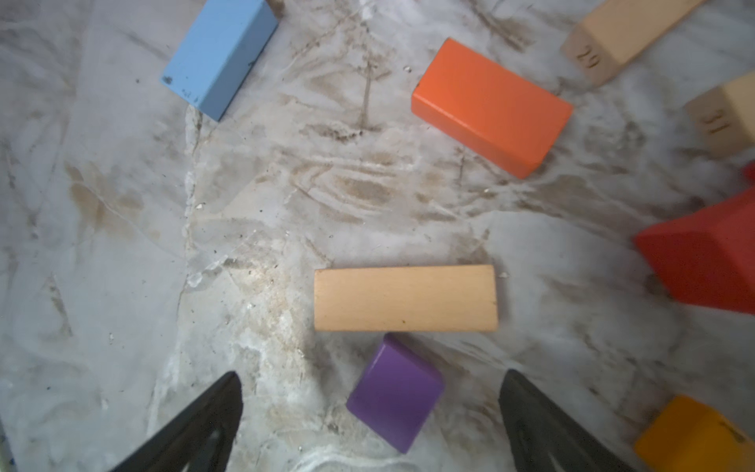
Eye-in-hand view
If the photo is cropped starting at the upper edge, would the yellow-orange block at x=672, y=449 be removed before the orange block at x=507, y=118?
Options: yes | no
no
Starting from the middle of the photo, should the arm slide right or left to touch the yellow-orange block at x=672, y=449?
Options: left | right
right
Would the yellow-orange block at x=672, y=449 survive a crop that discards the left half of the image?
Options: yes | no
yes
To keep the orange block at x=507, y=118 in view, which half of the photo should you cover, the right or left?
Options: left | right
left
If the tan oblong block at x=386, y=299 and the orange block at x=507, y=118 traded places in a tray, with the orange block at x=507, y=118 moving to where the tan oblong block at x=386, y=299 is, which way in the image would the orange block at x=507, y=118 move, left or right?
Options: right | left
left
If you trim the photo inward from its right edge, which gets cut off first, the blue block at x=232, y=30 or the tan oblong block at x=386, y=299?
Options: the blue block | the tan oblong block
the tan oblong block
